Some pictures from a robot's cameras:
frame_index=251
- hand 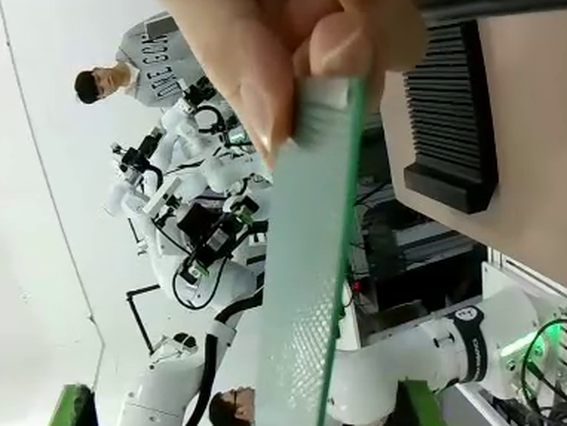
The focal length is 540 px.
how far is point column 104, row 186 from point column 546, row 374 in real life about 4.411 m
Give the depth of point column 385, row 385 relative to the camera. about 0.757 m
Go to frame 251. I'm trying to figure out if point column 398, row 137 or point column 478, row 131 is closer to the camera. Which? point column 478, row 131
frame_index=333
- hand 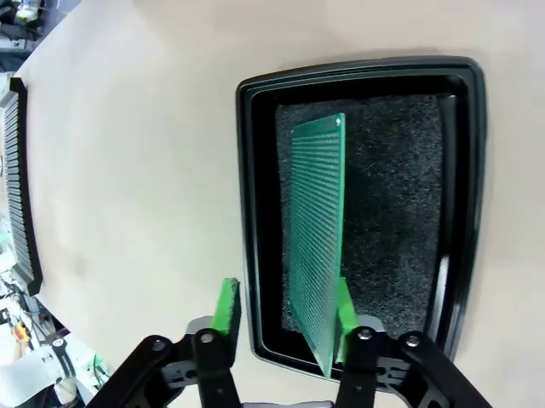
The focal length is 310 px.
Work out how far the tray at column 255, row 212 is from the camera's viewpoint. about 0.189 m
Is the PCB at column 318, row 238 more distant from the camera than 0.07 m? yes
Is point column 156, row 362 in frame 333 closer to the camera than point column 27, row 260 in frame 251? yes
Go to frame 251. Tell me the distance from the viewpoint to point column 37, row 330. about 4.895 m
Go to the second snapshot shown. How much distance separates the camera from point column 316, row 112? about 0.176 m
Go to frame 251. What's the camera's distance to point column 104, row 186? about 4.664 m
